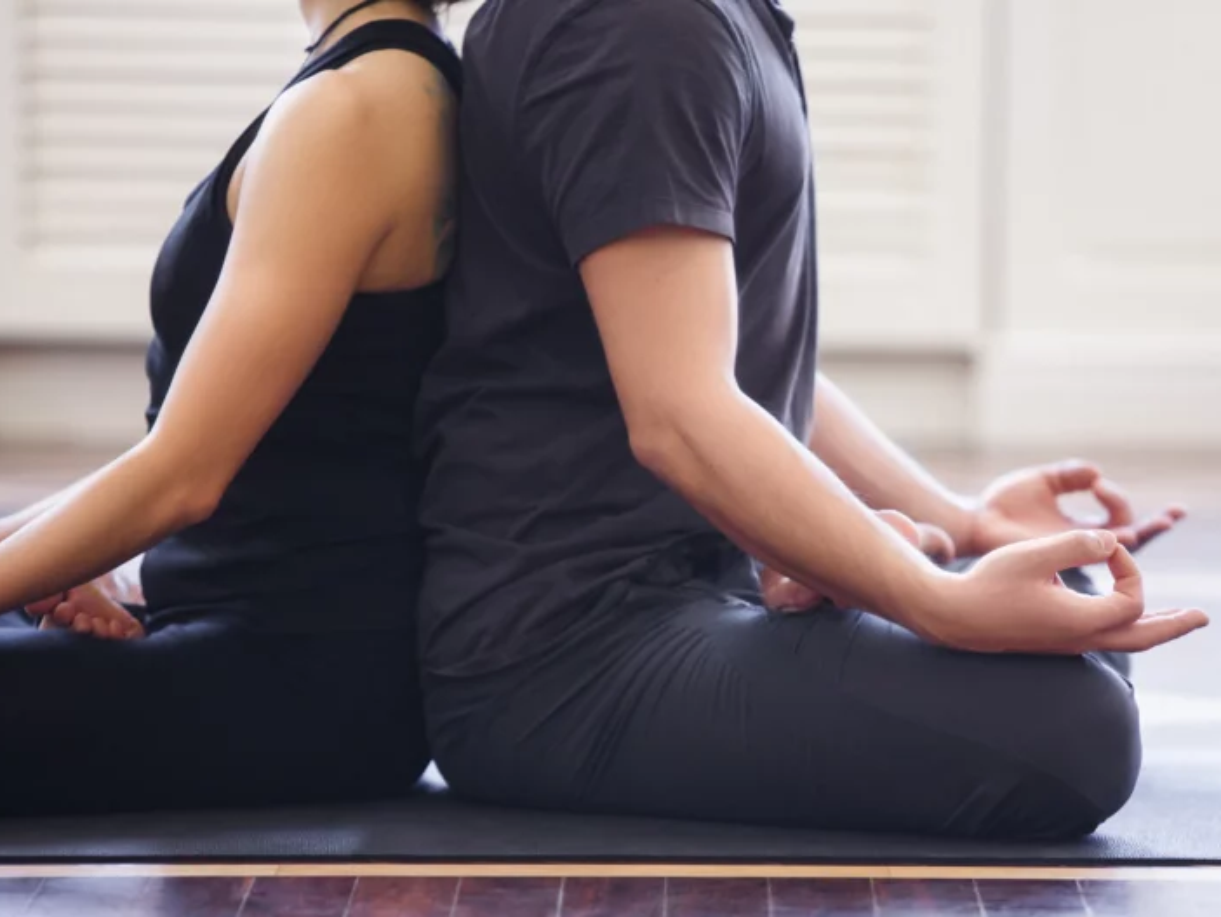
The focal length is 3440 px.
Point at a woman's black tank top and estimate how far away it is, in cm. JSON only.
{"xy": [324, 437], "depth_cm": 248.4}
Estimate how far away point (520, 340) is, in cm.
244.4
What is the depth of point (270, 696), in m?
2.46
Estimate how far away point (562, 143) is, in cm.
232.6
